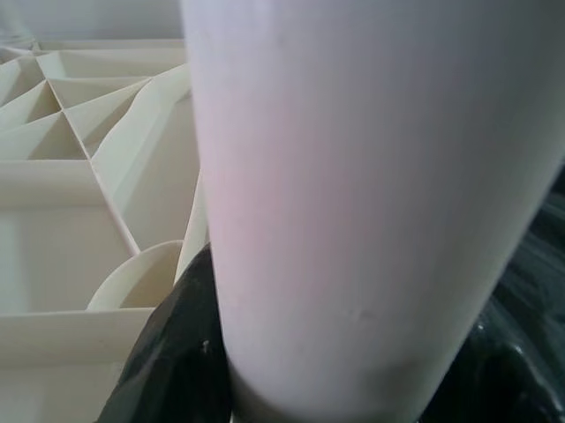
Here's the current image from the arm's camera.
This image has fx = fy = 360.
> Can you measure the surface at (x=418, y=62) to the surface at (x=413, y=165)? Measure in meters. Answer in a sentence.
From the surface at (x=418, y=62) to the surface at (x=413, y=165) it is 0.012 meters.
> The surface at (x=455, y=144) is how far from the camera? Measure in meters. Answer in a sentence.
The depth of the surface at (x=455, y=144) is 0.042 meters.
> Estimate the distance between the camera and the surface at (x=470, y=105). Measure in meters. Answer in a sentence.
The surface at (x=470, y=105) sits 0.040 meters from the camera.
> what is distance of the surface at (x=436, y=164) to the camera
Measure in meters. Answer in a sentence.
The surface at (x=436, y=164) lies at roughly 0.043 meters from the camera.
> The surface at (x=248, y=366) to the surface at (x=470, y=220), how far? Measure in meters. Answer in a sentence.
The 3D distance between the surface at (x=248, y=366) and the surface at (x=470, y=220) comes to 0.040 meters.
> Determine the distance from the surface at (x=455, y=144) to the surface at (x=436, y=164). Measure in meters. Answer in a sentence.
The vector from the surface at (x=455, y=144) to the surface at (x=436, y=164) has a length of 0.003 meters.
